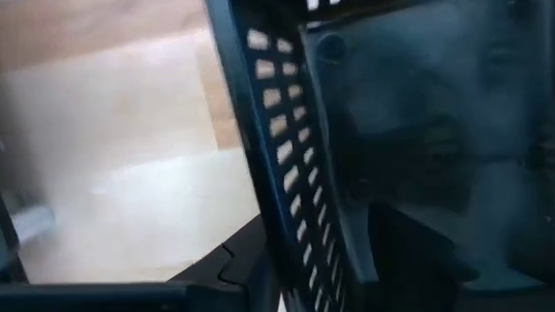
Tool tip moves 1 centimetre along its heading. Still short of the black basket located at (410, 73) afterwards? (Y/N) Y.
Compute the up-down displacement of the black basket from the gripper's pointing axis in the gripper's own frame. (Unit: centimetres) Number only. Positive means down. -4.4
Lateral offset, tool tip to the black basket, in centimetres? Number only. Positive means right. 3.0
